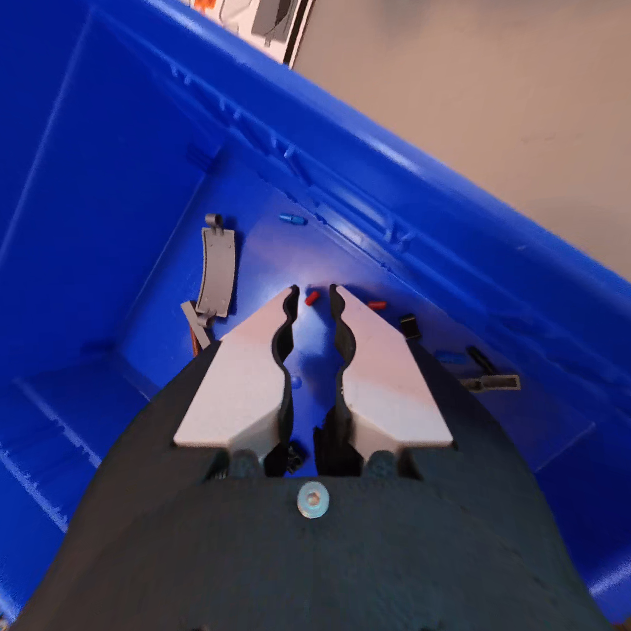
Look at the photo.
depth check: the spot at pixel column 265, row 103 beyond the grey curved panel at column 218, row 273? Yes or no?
no
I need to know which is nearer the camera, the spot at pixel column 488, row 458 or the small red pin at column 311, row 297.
The spot at pixel column 488, row 458 sits closer.
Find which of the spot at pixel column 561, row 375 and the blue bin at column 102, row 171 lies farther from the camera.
The more distant is the blue bin at column 102, row 171.
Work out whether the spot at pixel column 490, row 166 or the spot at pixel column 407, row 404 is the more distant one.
The spot at pixel column 490, row 166 is further.
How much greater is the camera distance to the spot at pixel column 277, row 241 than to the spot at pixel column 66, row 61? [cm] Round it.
I'd say 7 cm.
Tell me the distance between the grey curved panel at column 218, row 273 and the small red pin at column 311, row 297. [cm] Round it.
Roughly 7 cm in a straight line.
